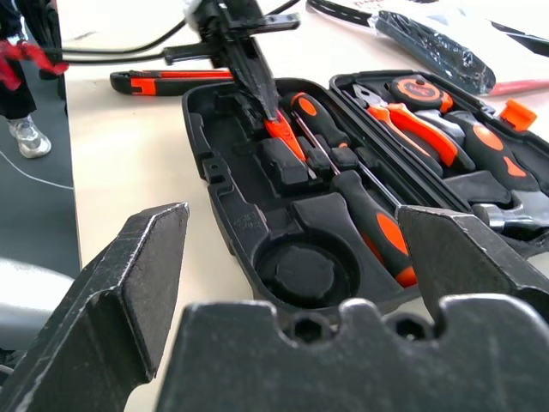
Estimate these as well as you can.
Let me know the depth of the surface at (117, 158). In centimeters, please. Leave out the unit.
27.2
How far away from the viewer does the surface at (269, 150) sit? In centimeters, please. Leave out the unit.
26.0
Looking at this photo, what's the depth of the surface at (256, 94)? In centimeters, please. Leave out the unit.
27.9
